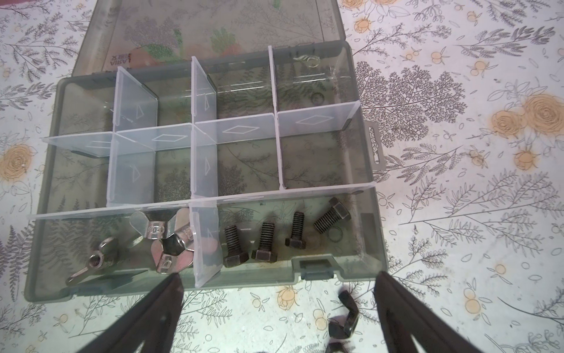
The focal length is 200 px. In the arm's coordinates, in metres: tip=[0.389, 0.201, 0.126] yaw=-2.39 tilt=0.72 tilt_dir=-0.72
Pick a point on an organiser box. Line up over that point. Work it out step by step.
Organiser box: at (262, 278)
Spot straight below the gripper: (286, 254)
Error right in the picture ≈ -0.018 m
Error up in the picture ≈ -0.012 m
Picture right, in the arm's axes = (cos(yaw), sin(yaw)) = (cos(-2.39), sin(-2.39)) = (-0.731, -0.683)
Picture up, in the arm's axes = (-sin(yaw), cos(yaw)) = (0.683, -0.731)
Move = error right * picture right + error up * picture up = -0.018 * (-0.731, -0.683) + (-0.012) * (0.683, -0.731) = (0.005, 0.021) m
New position = tip + move = (0.389, 0.201) + (0.005, 0.021) = (0.394, 0.222) m
Distance to move = sqrt(0.005^2 + 0.021^2) = 0.022 m
Lined up already (within 0.02 m)? 0.022 >= 0.02, so no
